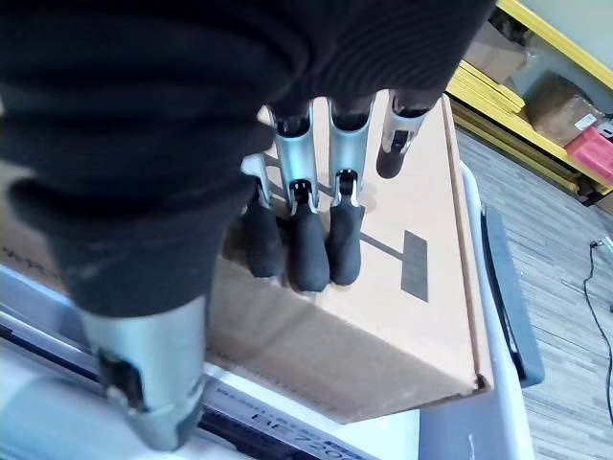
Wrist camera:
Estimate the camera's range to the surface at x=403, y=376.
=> About 13.6 centimeters
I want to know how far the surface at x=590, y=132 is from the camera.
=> About 122.2 centimeters
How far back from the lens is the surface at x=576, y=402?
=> About 75.5 centimeters
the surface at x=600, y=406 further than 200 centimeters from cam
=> No
